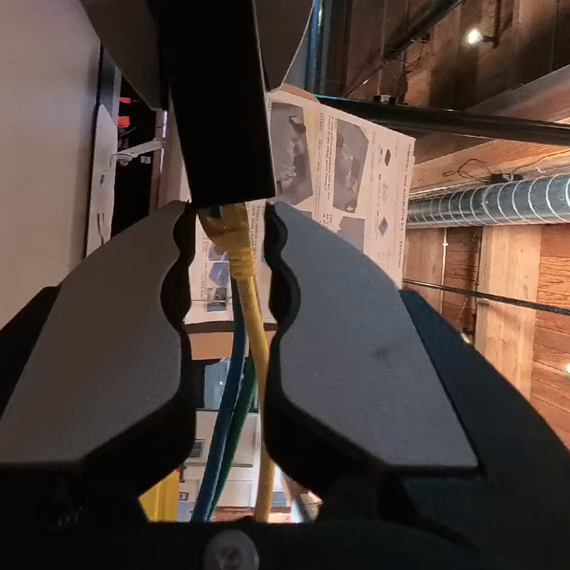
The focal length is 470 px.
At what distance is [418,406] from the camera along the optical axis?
3.00 inches

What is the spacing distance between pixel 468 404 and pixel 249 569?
41 millimetres

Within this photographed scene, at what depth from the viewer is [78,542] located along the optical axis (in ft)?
0.171

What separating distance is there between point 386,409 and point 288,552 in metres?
0.027

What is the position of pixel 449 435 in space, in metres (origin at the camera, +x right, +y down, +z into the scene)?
(0.023, 0.021, 0.073)

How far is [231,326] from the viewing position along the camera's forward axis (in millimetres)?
551

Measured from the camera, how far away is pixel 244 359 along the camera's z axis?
0.161 metres

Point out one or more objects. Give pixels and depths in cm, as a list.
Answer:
- switch [216, 138]: 11.6 cm
- printed sheet [342, 161]: 65.0 cm
- rod [485, 127]: 103.6 cm
- yellow plug [234, 234]: 13.2 cm

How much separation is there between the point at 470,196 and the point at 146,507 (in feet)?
10.467

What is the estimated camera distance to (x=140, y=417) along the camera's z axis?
0.227ft

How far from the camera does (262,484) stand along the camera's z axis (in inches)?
6.52

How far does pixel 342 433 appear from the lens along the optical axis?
2.81 inches

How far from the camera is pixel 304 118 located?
590mm

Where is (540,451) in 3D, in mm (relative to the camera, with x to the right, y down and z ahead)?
(35, 22, 73)
